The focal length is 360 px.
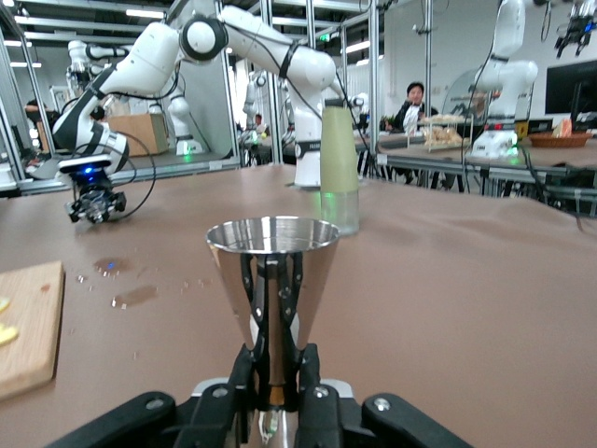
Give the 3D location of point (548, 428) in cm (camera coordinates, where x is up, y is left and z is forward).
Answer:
(-14.1, -17.3, 25.2)

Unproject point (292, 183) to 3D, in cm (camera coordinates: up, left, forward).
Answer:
(15.5, 3.2, 126.4)

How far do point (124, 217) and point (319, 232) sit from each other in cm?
96.4

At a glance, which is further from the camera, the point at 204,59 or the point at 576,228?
the point at 204,59

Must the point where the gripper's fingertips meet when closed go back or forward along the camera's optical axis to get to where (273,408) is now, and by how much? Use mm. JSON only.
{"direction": "back", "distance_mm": 38}

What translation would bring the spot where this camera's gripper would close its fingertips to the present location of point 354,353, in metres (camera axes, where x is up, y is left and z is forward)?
(-0.059, -0.062, 0.184)

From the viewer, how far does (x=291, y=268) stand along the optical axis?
0.10 m

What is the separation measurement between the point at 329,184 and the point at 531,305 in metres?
0.37

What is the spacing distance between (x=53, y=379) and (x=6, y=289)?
25.7cm

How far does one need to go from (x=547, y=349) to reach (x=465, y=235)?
32.5cm

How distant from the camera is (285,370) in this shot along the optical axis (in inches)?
4.85

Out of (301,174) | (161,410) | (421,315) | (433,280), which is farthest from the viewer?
(301,174)

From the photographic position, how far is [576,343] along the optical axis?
1.103ft

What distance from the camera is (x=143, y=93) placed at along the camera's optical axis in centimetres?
103.6

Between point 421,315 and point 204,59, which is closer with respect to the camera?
point 421,315

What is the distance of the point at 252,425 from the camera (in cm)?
13.8

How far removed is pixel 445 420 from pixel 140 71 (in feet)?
3.52

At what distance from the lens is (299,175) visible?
3.867 feet

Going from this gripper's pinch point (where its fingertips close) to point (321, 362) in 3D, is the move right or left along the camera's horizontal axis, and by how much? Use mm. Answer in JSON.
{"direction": "right", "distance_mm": 29}

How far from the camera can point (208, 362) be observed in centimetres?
35.0

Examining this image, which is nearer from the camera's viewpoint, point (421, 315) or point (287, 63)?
point (421, 315)

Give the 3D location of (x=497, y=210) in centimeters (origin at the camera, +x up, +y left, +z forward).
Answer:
(3.7, -41.9, 76.8)

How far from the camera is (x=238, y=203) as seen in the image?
1013 millimetres

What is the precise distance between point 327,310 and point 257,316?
0.33m

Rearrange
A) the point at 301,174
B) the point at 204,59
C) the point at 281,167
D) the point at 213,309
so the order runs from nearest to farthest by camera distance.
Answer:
the point at 213,309 < the point at 204,59 < the point at 301,174 < the point at 281,167

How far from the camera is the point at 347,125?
631mm

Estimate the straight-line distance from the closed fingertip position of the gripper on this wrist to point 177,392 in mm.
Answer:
195
